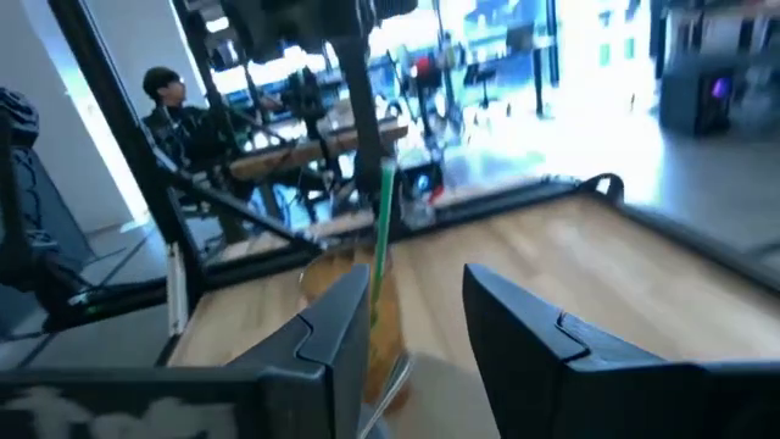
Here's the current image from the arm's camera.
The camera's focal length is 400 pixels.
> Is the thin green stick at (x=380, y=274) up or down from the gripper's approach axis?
Shift down.
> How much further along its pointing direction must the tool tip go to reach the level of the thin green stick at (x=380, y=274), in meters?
0.203 meters or so.
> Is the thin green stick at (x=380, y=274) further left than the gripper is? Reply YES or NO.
YES.
